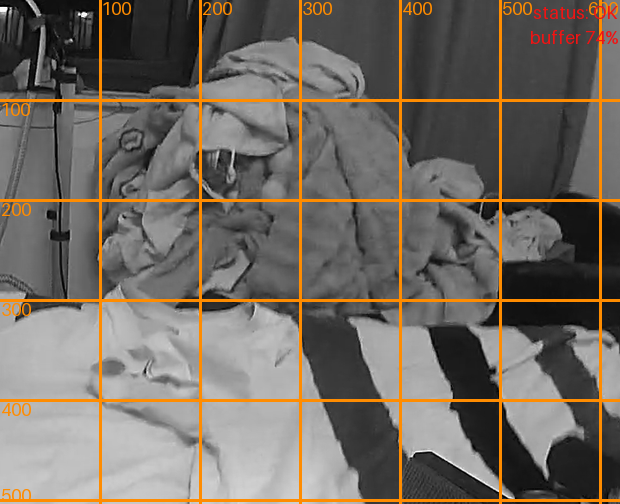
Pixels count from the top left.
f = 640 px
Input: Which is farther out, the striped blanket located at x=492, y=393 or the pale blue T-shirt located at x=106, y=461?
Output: the striped blanket
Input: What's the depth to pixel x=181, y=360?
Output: 30.2 in
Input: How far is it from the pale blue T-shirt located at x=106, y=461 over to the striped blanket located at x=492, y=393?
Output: 22.1 in
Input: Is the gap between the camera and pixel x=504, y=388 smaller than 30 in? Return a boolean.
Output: false
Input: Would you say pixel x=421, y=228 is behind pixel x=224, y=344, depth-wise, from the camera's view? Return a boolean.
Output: true
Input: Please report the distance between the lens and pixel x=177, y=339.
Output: 31.2 in
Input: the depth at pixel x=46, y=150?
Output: 66.1 in
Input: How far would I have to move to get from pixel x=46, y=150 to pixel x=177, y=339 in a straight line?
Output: 44.2 in
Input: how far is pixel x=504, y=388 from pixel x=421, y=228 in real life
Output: 29.1 in
